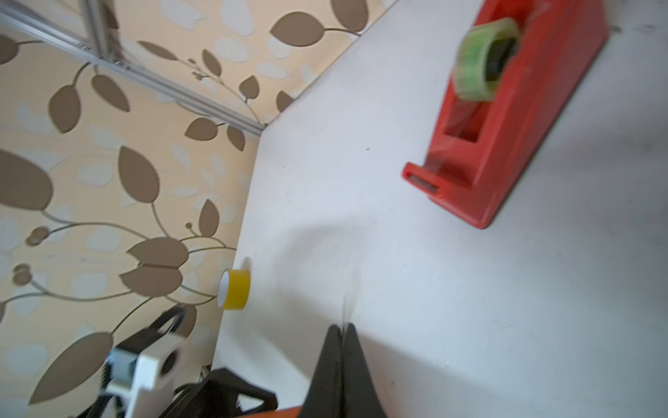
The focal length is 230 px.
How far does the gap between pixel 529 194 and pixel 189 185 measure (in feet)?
2.68

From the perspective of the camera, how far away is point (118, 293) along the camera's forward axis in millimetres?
594

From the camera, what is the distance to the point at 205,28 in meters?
0.50

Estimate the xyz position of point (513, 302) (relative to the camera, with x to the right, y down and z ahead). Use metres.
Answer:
(0.121, 0.065, 0.165)

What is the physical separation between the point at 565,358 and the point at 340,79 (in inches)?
18.30

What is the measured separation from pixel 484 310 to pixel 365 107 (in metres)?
0.29

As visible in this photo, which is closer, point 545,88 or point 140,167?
point 545,88

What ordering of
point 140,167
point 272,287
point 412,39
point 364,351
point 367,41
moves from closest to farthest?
point 364,351, point 412,39, point 367,41, point 272,287, point 140,167

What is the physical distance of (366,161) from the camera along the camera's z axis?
331mm

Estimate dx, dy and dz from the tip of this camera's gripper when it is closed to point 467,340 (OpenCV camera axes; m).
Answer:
(0.098, 0.049, 0.087)

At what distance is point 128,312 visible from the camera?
602 millimetres

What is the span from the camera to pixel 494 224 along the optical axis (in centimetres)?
18.6

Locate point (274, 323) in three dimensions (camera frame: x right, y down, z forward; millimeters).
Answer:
(-123, 204, 425)

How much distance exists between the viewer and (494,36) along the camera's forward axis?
0.14m

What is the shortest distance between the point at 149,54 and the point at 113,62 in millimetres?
108

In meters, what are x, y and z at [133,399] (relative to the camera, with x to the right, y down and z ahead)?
(-0.179, 0.157, 0.200)

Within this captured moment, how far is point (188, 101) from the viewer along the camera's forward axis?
722 mm

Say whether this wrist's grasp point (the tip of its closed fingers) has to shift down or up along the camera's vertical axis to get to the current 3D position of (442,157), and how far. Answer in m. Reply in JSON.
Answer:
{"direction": "up", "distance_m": 0.085}

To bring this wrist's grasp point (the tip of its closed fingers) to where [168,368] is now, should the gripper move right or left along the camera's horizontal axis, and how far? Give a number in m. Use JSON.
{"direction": "left", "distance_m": 0.157}

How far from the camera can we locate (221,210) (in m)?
0.77

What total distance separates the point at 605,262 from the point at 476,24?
0.17m

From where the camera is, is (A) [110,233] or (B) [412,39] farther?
(A) [110,233]

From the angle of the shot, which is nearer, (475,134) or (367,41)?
(475,134)

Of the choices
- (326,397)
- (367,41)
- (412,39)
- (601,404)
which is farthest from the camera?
(367,41)

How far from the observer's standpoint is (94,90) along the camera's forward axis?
603mm

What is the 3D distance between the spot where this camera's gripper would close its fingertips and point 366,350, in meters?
0.19

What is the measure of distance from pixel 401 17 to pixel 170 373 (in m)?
0.50
